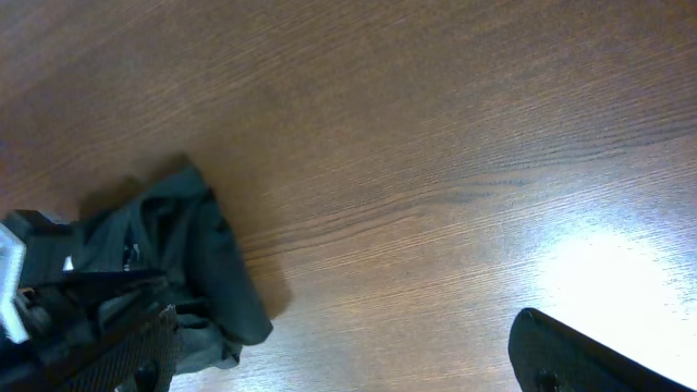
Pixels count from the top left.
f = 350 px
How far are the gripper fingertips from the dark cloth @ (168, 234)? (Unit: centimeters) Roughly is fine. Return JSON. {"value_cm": 32}
